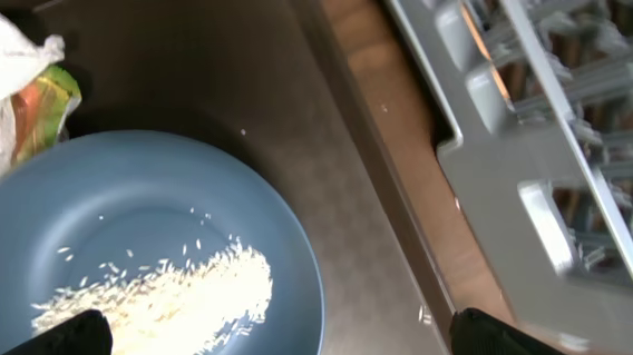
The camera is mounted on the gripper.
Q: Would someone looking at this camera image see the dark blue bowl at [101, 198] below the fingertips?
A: No
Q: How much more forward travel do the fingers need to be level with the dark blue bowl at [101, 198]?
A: Approximately 13.4 centimetres
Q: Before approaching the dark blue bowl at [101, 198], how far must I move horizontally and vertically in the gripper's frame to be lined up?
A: Left: 11.1 centimetres, down: 2.7 centimetres
